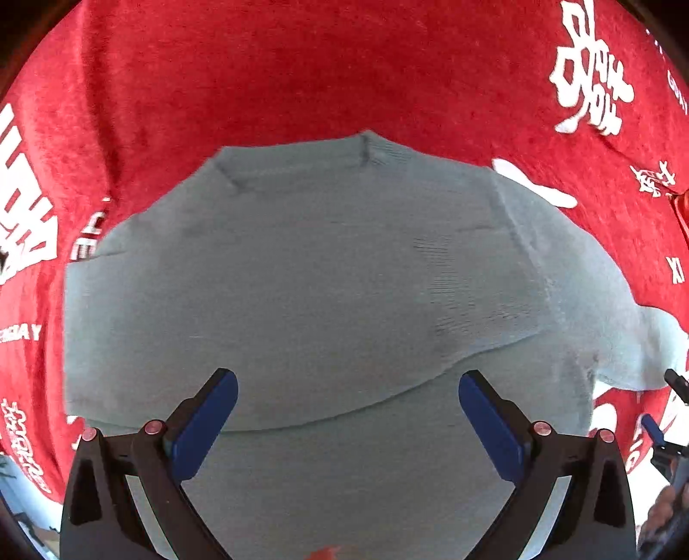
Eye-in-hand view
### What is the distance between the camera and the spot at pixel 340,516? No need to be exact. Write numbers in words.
thirteen centimetres

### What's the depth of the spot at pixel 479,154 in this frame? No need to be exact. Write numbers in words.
twenty-one centimetres

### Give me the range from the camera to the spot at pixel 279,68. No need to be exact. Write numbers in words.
sixteen centimetres

